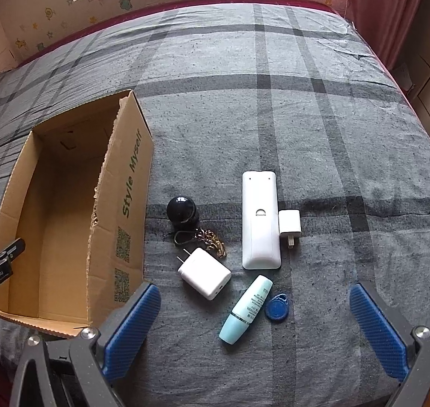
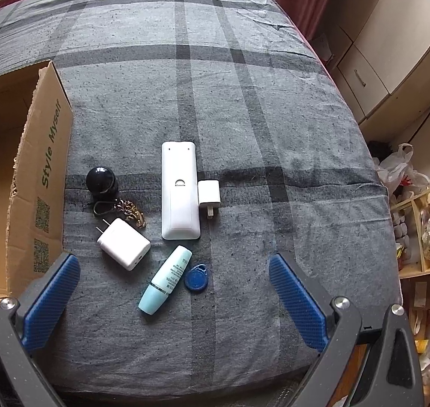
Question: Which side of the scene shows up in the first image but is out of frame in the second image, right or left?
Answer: left

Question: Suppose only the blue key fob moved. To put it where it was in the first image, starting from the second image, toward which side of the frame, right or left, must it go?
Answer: right

